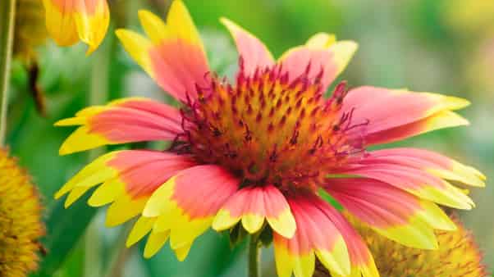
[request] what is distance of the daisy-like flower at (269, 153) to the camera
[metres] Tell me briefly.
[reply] Roughly 0.290 m.
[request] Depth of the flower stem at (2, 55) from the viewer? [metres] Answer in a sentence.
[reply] I'd estimate 0.300 m.
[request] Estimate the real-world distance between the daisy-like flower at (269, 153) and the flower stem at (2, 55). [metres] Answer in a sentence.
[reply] My estimate is 0.044 m.
